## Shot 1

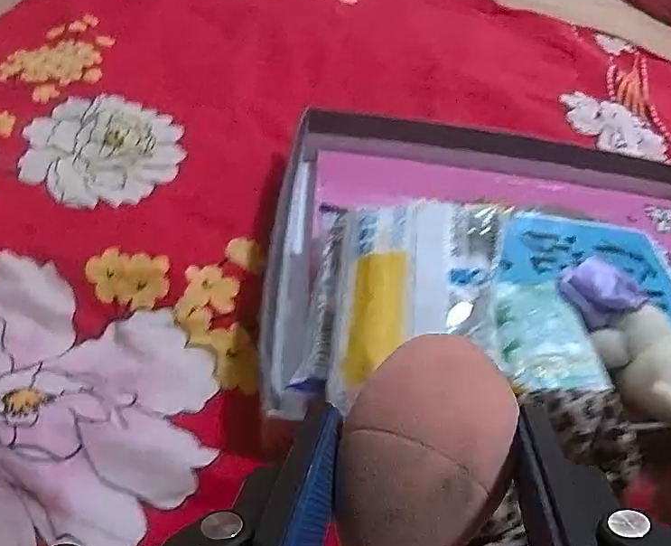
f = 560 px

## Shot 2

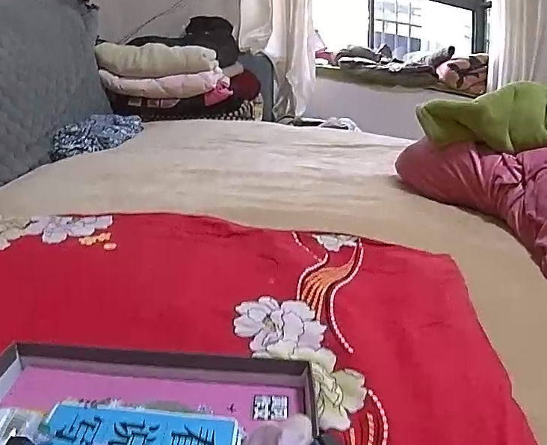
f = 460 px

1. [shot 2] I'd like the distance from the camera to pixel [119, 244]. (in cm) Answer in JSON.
{"answer_cm": 64.8}
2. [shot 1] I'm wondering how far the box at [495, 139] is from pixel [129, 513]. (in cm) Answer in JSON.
{"answer_cm": 30.9}
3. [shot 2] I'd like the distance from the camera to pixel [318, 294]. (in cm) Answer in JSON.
{"answer_cm": 55.6}
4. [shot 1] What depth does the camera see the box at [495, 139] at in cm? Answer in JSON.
{"answer_cm": 35.5}
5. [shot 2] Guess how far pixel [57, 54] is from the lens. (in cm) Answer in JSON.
{"answer_cm": 142.3}
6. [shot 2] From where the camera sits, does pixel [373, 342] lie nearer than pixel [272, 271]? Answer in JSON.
{"answer": true}
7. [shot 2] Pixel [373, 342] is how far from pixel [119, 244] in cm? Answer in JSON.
{"answer_cm": 38.7}
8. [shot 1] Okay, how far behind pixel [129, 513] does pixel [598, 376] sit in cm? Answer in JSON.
{"answer_cm": 4.4}
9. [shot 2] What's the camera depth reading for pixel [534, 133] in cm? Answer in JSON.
{"answer_cm": 89.6}
